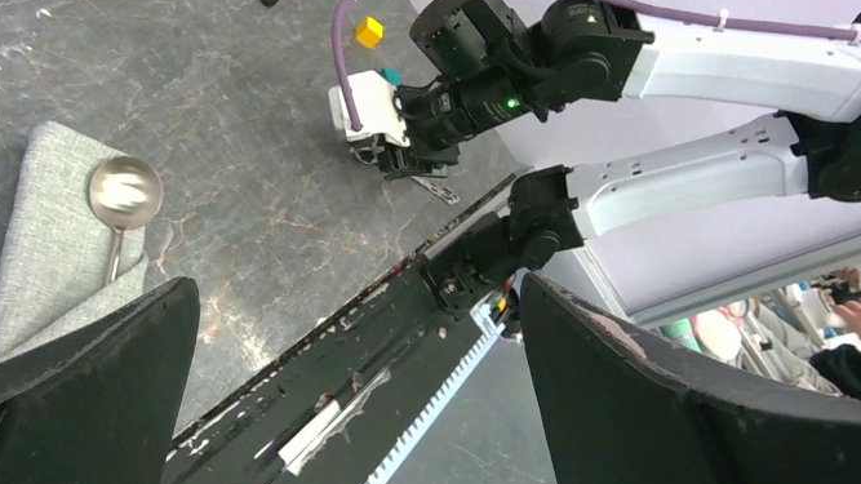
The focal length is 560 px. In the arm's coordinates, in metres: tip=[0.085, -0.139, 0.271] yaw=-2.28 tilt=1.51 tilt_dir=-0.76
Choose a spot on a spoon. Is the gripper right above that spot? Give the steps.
Spoon: at (124, 183)
Spot straight below the gripper: (69, 453)
Error right in the image ≈ -0.019 m (measured parallel to the ground, though from here the point appears right of the landing spot)
Error up in the image ≈ 0.170 m
Image right, in the arm's axes = (cos(yaw), sin(yaw)) = (cos(-2.28), sin(-2.28)) = (-0.651, -0.759)
Image up, in the arm's axes = (-sin(yaw), cos(yaw)) = (0.759, -0.651)
Move = error right · image right + error up · image up = -0.019 · (-0.651, -0.759) + 0.170 · (0.759, -0.651) = (0.141, -0.096) m
Goal = tip + move = (0.085, -0.139) + (0.141, -0.096) = (0.226, -0.235) m
Distance to move = √(0.141² + (-0.096)²) = 0.171 m
Lined up (within 0.02 m)? 0.171 ≥ 0.02, so no
